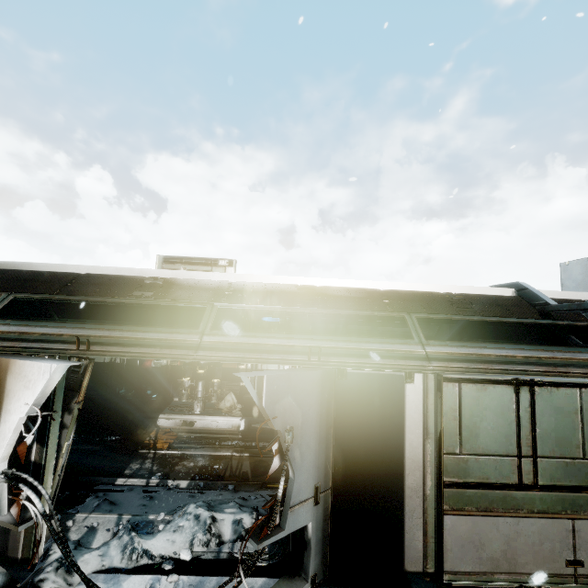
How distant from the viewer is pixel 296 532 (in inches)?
165

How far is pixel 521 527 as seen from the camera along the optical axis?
158 inches

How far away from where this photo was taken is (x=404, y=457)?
420 centimetres

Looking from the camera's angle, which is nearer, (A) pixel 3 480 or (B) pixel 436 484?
(A) pixel 3 480

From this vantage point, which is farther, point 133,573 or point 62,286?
point 62,286

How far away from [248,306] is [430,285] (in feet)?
15.9

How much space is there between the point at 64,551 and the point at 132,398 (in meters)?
9.63

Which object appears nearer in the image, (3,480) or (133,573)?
(3,480)

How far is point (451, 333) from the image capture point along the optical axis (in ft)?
33.9

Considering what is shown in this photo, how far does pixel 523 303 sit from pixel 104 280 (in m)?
9.90

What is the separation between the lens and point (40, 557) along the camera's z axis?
397 centimetres

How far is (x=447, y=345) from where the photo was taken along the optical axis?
16.0 ft

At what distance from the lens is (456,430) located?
411 cm

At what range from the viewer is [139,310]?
10.7m

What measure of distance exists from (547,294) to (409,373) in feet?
19.6

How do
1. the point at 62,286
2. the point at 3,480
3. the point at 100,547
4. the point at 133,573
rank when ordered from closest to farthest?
the point at 3,480
the point at 133,573
the point at 100,547
the point at 62,286

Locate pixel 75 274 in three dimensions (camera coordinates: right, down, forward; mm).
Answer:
(-5184, -469, 6984)

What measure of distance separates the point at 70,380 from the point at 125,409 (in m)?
7.45

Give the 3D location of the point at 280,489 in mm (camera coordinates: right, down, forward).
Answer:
(-154, 2257, 3398)

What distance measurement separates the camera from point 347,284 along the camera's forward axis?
746 centimetres

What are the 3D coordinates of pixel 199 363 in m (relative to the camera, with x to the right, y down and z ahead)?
(-3.44, 2.54, 10.75)

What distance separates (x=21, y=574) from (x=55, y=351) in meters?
2.77

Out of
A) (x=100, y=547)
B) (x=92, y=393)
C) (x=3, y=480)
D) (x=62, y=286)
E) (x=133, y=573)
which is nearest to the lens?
(x=3, y=480)
